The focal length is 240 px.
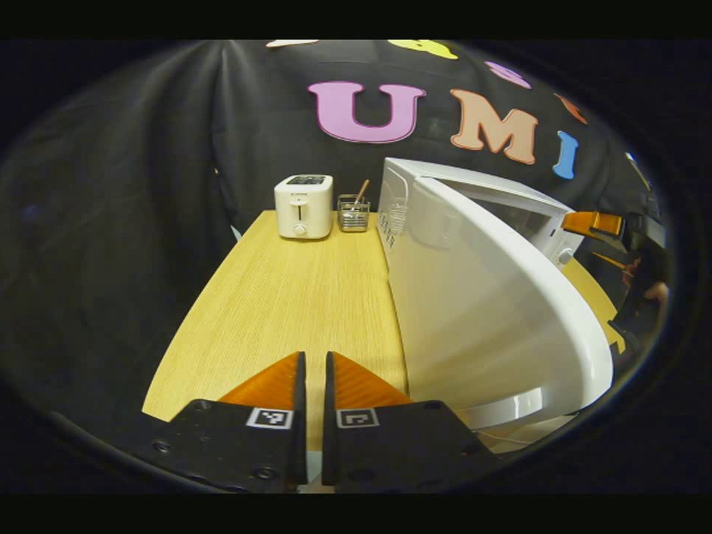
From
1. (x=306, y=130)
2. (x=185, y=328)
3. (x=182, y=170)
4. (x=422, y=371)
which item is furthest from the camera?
(x=306, y=130)

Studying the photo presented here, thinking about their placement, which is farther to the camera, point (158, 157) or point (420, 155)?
point (420, 155)

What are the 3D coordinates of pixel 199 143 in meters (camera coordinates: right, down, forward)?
(-0.396, -0.383, 0.444)

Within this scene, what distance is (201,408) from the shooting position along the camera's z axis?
0.059 m

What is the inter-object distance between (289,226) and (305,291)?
7.58 inches

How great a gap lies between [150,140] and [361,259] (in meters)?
0.566

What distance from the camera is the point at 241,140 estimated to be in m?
0.524

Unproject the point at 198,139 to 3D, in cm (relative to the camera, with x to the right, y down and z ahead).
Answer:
(-39.4, -39.4, 43.3)

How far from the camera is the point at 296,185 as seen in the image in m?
0.489

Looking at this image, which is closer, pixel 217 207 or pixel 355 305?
pixel 355 305

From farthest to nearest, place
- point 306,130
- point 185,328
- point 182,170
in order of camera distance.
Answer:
point 306,130, point 182,170, point 185,328

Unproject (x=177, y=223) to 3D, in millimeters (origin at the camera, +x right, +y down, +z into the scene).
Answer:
(-430, -126, 450)

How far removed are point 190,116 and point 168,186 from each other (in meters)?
0.230

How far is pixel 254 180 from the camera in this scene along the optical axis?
2.025 ft

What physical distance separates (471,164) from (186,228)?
0.835 meters

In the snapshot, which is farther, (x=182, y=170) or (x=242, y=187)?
(x=242, y=187)

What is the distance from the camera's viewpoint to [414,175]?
11.56 inches

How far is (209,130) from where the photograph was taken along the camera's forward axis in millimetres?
461

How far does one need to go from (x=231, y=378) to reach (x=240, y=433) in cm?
23.9

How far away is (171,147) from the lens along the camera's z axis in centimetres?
35.8

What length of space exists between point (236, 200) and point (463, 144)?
71.7 centimetres

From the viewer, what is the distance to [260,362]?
0.873ft

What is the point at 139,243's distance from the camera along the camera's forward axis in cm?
33.5
